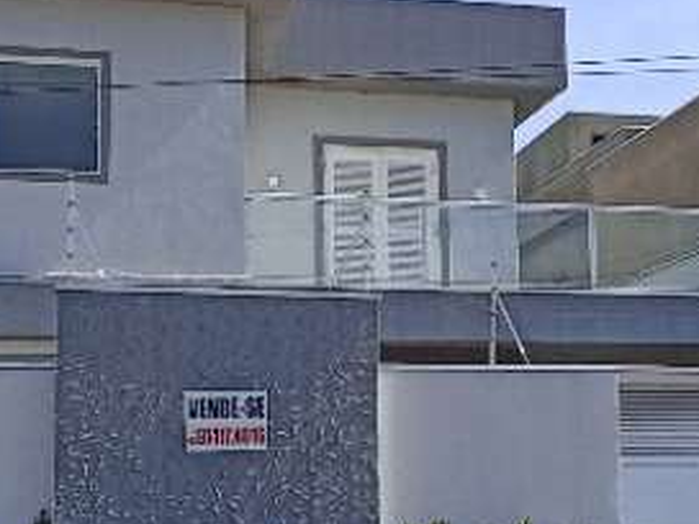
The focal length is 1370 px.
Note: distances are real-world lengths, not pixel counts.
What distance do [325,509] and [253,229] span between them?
4897mm

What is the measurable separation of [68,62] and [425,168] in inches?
192

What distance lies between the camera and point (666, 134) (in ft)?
66.0

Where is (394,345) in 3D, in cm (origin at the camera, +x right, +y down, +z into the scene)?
(44, 83, 1361)

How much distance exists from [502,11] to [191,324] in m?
8.98

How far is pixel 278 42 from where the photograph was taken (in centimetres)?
1534

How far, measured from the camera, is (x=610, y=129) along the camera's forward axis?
95.5 feet

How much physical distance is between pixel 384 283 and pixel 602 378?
4.03m

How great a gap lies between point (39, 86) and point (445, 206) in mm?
4084

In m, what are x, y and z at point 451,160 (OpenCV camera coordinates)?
(1.19, -1.19, 16.27)

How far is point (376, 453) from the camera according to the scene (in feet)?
29.8

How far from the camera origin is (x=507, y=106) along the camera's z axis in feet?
54.8

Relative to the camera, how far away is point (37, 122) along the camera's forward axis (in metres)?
13.0

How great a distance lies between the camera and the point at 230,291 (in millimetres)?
8994

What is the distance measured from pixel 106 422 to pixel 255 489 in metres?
1.05

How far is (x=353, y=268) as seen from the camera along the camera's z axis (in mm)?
13319

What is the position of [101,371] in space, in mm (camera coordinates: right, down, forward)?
(-1595, 702, 8746)

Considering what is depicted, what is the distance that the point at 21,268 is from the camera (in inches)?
497
